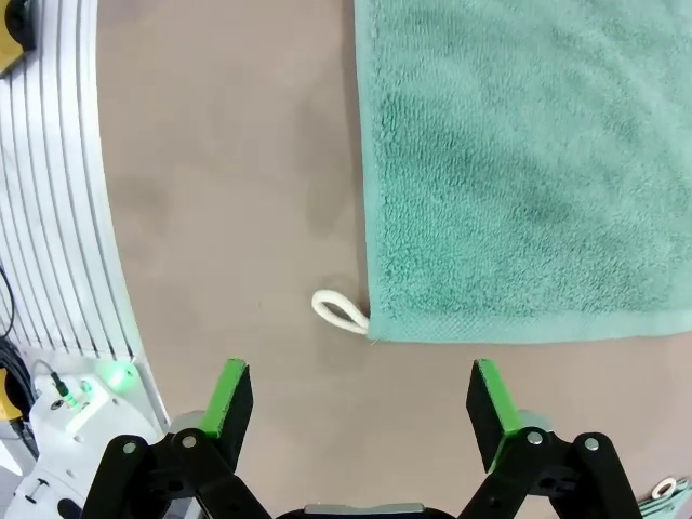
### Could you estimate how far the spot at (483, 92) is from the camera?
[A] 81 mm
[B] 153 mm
[B] 153 mm

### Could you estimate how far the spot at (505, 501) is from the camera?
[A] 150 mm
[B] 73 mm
[B] 73 mm

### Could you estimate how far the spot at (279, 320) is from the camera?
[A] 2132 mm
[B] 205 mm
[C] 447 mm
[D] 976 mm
[B] 205 mm

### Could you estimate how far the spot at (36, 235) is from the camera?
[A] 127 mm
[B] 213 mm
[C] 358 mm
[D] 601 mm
[C] 358 mm

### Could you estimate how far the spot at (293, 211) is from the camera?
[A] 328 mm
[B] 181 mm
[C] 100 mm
[B] 181 mm

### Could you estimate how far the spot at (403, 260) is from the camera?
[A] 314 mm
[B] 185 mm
[B] 185 mm

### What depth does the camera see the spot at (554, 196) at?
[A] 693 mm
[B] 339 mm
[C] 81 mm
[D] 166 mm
[D] 166 mm

